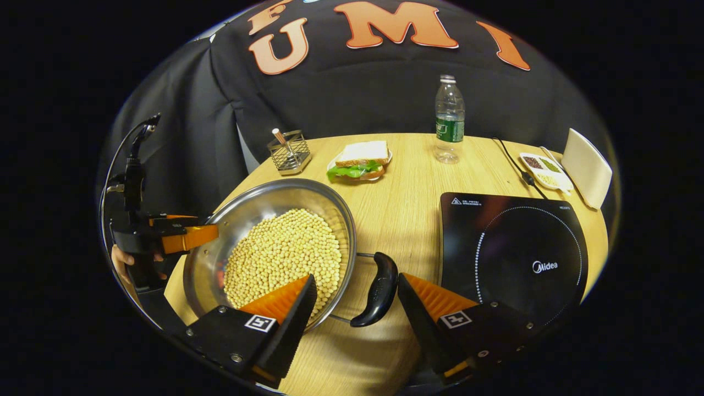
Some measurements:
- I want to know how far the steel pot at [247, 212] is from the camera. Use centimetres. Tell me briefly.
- From where the picture was taken, the steel pot at [247, 212] is about 25.2 cm away.
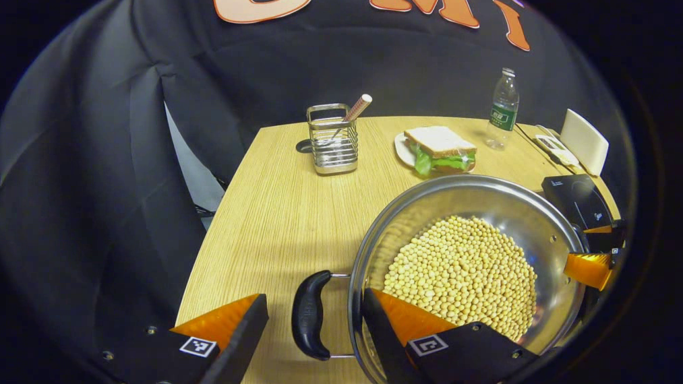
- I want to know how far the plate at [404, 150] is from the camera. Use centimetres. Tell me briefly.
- From where the picture was taken, the plate at [404, 150] is about 34.6 cm away.
